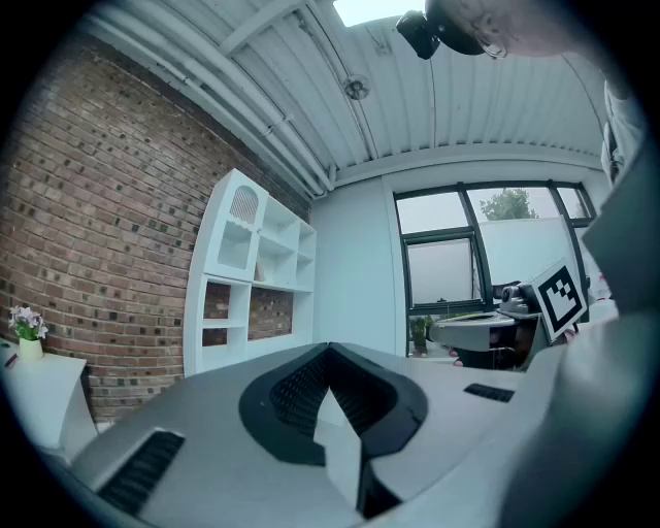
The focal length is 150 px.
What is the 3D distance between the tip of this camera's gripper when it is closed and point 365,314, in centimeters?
152.8

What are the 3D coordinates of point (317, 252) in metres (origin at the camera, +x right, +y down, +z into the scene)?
(-0.169, -0.149, 1.936)

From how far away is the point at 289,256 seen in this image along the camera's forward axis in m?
1.33

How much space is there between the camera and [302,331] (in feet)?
4.84

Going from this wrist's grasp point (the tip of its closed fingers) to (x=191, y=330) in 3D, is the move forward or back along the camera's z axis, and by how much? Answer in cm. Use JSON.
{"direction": "forward", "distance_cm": 49.2}

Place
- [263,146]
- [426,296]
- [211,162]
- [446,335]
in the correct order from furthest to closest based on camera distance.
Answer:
[426,296] > [263,146] > [211,162] > [446,335]

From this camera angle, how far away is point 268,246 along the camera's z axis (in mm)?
1203

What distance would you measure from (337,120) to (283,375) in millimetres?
2024

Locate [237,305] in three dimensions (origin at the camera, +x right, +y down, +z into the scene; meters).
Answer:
(-0.597, 0.269, 0.898)

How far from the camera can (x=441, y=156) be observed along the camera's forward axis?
140.6 centimetres

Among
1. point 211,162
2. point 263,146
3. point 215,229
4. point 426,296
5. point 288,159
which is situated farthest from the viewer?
point 426,296

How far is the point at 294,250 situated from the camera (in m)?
1.31

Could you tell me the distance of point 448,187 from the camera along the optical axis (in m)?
1.69

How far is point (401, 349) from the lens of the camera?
1.30 meters

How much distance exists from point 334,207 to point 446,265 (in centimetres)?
158.8

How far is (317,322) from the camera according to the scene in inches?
67.36

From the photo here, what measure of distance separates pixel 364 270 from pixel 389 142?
158.4 centimetres

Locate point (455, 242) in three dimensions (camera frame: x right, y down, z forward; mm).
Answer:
(1535, -262, 1613)

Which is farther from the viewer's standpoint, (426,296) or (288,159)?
(426,296)

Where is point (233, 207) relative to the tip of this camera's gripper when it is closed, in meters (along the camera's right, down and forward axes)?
(-0.575, -0.383, 0.688)

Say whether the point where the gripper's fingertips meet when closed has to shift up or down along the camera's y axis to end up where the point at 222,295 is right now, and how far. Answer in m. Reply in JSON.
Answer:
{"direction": "down", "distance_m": 0.175}

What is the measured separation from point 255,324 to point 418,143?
2642 millimetres

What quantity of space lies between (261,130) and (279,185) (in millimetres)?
656

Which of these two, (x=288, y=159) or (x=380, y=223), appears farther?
(x=380, y=223)

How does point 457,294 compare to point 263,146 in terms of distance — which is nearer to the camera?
point 263,146

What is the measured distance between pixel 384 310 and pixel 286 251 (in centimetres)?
108.8

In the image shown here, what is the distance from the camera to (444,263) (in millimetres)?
1641
